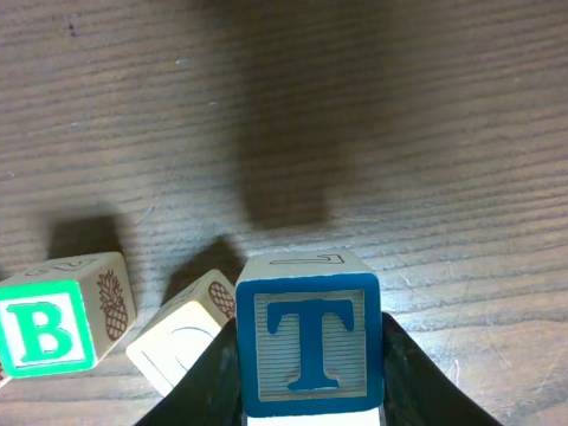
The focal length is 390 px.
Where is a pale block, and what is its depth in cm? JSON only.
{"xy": [181, 337], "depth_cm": 11.7}
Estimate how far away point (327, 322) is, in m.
0.078
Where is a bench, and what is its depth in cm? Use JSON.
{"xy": [497, 141], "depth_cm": 13.6}
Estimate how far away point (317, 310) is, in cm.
7.8
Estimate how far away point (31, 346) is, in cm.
11.7
